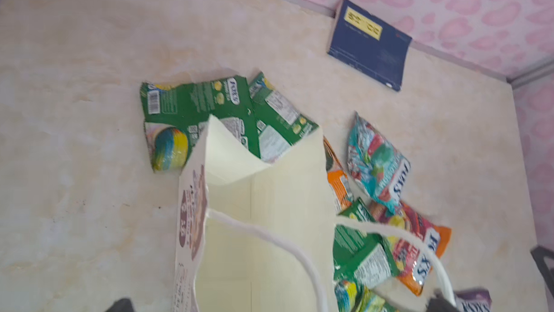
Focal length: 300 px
Input: In a horizontally flipped copy of this photo, which side of the green snack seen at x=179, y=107 would the dark blue card seen at x=369, y=45 be on: right or left?
Output: Left.
Input: If the arm swaps the places of the green snack and the dark blue card seen at x=369, y=45, which way does the dark blue card seen at x=369, y=45 travel in the image, left or right?
Output: Left.
